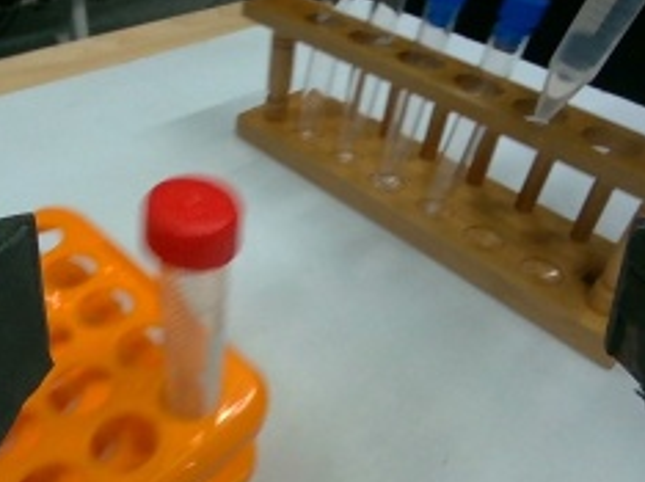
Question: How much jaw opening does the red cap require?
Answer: Approx. 1.9 centimeters.

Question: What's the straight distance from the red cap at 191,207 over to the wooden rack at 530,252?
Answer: Approx. 21.7 centimeters.

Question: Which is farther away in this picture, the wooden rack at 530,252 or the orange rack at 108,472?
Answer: The wooden rack.

